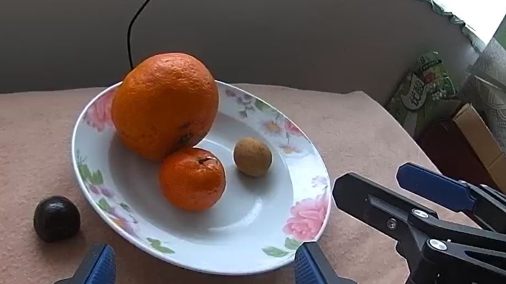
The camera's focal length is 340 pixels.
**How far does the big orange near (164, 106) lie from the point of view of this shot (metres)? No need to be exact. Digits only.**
0.19

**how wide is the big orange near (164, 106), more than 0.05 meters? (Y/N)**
Y

